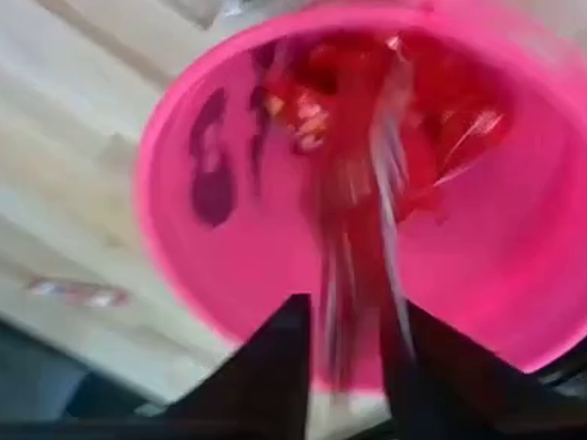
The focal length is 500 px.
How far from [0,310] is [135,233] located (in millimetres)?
206

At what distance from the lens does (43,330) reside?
46.2 cm

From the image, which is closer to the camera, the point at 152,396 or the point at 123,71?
the point at 123,71

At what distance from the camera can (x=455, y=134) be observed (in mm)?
203

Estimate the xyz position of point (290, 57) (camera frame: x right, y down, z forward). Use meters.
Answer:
(-0.001, -0.065, 0.202)

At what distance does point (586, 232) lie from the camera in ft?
0.479

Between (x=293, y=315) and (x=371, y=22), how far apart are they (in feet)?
0.211

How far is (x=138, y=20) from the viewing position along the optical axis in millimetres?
246

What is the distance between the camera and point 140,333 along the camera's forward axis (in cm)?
42.8

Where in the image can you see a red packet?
(357, 255)

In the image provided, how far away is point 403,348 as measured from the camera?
85 millimetres

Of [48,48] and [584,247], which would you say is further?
[48,48]

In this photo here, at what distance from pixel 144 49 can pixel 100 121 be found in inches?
2.32

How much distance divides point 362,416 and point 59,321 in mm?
282

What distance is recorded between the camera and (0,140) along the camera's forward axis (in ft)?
1.046

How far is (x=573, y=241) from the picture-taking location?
153 millimetres

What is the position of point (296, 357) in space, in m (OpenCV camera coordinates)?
(0.001, 0.021, 0.075)

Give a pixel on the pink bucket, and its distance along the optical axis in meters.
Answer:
(557, 270), 0.160 meters
